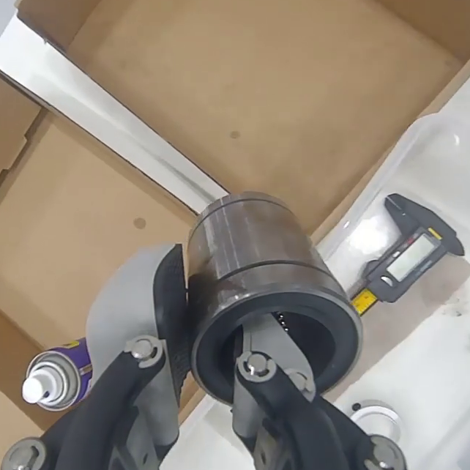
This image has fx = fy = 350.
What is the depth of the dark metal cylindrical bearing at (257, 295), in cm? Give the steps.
True span ≈ 4.9 cm
Opposite edges: (187, 304), (341, 285)
Span in pixels = √((341 - 187)² + (304 - 285)²) = 155 px
Distance = focal length × true span / span in pixels = 350 × 4.9 / 155 = 11.1 cm
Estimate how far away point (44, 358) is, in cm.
24.8
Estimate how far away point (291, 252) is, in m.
0.115
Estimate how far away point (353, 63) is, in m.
0.290
